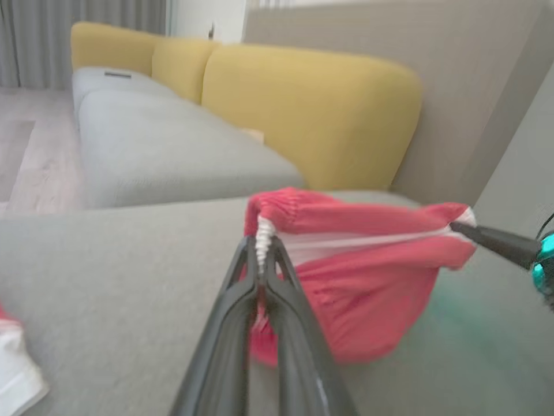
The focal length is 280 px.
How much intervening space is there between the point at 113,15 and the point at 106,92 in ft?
7.98

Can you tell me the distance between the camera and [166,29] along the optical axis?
3155 mm

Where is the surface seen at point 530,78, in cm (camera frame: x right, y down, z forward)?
(70.4, -36.0, 80.6)

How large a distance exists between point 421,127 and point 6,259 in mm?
1058

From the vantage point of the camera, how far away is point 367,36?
3.590ft

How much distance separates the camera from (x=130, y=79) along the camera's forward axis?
171.0cm

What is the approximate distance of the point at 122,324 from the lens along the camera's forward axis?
8.69 inches

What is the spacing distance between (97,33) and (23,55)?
3.722 feet

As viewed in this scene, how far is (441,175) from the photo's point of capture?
0.91 metres

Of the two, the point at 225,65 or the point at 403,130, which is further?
the point at 225,65

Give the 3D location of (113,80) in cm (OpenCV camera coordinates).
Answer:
(-94.6, -74.2, 158.1)

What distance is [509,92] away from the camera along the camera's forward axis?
2.567 feet

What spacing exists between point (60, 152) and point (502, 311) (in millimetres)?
1871

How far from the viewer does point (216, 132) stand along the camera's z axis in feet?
3.20

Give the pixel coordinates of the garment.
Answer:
[368,278]

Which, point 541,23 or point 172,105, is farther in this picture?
point 172,105

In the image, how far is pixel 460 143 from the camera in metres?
0.86

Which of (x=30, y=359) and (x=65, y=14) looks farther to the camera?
(x=65, y=14)
